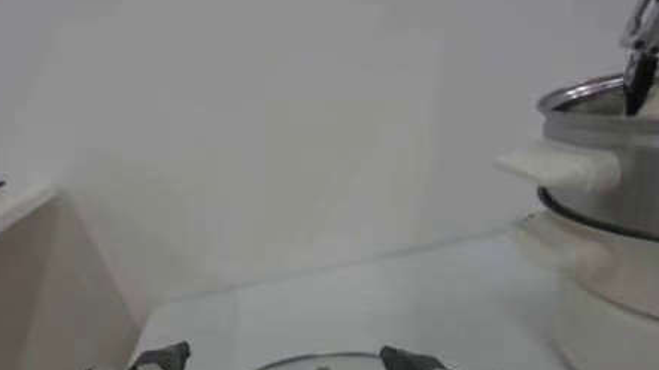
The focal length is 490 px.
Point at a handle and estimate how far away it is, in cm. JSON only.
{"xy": [558, 164], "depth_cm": 31.9}
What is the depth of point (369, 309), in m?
0.577
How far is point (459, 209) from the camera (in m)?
0.679
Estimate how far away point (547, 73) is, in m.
0.620
